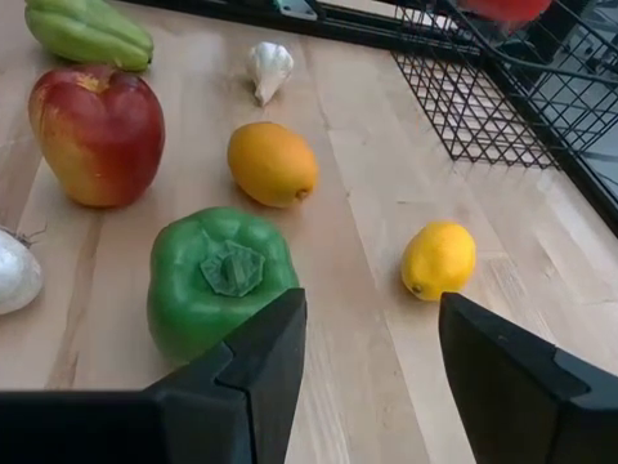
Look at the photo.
Which of the point at x=5, y=187 and the point at x=571, y=270 is at the greater distance from the camera? The point at x=571, y=270.
Give me the range from the camera to the point at x=263, y=411. Report lengths in cm. Around 6.6 cm.
Need to know the nearer one: the point at x=250, y=27 or the point at x=276, y=258. The point at x=276, y=258.
The point at x=561, y=145 and the point at x=571, y=270: distance, in cm? Around 20.6 cm.
What's the range from the camera to the point at x=561, y=145, in cm? Around 49.9 cm.
The point at x=444, y=273 is how far from the camera, in cm? Around 28.2 cm.
Any idea how far the point at x=5, y=187 is from the point at x=444, y=273, in cm? Around 30.2 cm.
